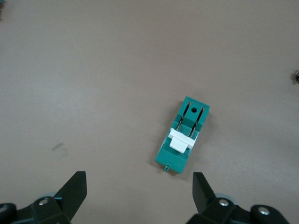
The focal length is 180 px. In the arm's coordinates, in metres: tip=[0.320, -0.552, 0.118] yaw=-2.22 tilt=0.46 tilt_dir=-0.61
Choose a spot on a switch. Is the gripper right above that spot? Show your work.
Switch: at (182, 140)
Where the gripper would land: (147, 183)
Error right in the image: about 0.053 m
Error up in the image: about 0.057 m
Image right, in the arm's axes = (cos(yaw), sin(yaw)) = (cos(-2.22), sin(-2.22)) = (-0.605, -0.797)
Image up, in the arm's axes = (-sin(yaw), cos(yaw)) = (0.797, -0.605)
Move = error right * image right + error up * image up = 0.053 * (-0.605, -0.797) + 0.057 * (0.797, -0.605) = (0.013, -0.077) m
New position = tip + move = (0.320, -0.552) + (0.013, -0.077) = (0.333, -0.629) m
Distance to move = sqrt(0.013^2 + (-0.077)^2) = 0.078 m
Lined up (within 0.02 m)? 0.078 >= 0.02, so no
